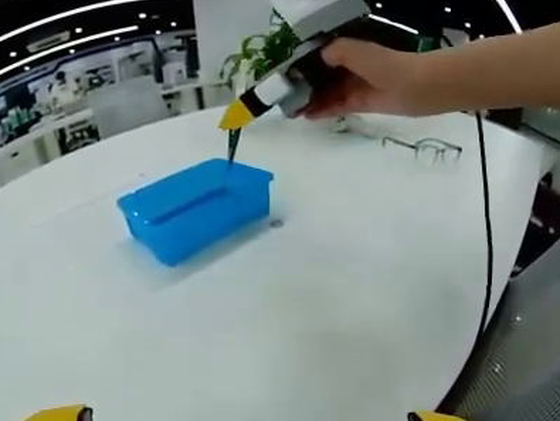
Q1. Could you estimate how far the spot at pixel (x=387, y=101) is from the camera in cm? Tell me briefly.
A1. Looks like 22.2 centimeters.

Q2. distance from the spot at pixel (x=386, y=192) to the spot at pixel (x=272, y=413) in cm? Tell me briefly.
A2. About 36.4 centimeters, straight-line.

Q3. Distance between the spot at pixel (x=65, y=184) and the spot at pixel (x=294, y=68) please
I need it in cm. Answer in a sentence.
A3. That's roughly 61.1 centimeters.

